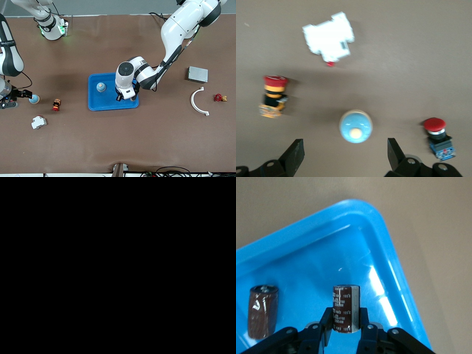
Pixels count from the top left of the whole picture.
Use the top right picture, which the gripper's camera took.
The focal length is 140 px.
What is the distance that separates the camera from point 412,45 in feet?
0.90

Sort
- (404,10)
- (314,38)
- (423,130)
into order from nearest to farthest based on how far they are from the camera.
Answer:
(314,38), (404,10), (423,130)

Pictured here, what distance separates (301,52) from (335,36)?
83 millimetres

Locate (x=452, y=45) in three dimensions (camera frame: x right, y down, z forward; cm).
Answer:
(18.8, -8.4, 27.2)

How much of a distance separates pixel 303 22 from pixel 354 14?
9.8cm

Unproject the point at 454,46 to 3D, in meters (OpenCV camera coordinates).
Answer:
(0.192, -0.083, 0.272)

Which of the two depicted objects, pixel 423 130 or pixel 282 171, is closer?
pixel 282 171

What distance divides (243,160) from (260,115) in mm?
114

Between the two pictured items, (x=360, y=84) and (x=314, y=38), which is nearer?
(x=314, y=38)

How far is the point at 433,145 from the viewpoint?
0.28 metres

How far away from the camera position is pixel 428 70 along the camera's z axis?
280 mm

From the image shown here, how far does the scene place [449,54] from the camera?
0.28 m

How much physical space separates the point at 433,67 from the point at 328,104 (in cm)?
22.1

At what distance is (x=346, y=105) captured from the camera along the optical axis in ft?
0.96

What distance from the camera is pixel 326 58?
0.24 m

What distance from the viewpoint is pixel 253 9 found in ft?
0.87

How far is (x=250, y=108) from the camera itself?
294 millimetres
